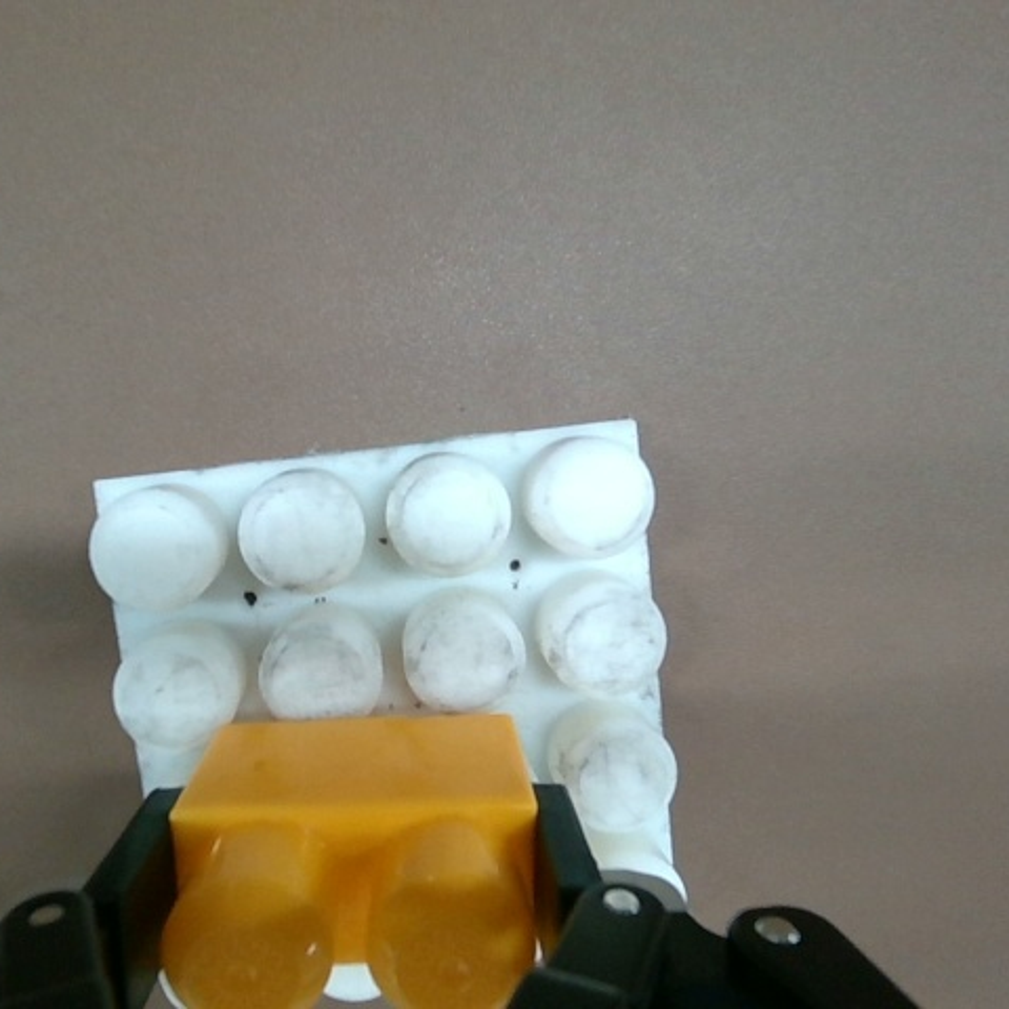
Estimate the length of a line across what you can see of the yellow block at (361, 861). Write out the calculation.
Real size ≈ 5.9 cm
Edges: (177, 861), (530, 861)
Size in pixels = 530 - 177 = 353 px
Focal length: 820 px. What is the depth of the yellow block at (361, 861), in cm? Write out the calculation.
Distance from the camera = focal length · real size / size in pixels = 820 · 5.9 / 353 = 13.7 cm
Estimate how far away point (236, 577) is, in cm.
19.0
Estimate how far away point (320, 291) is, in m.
0.192
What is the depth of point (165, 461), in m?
0.195
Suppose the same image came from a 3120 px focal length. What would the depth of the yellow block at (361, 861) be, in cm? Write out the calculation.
Distance from the camera = focal length · real size / size in pixels = 3120 · 5.9 / 353 = 52.1 cm
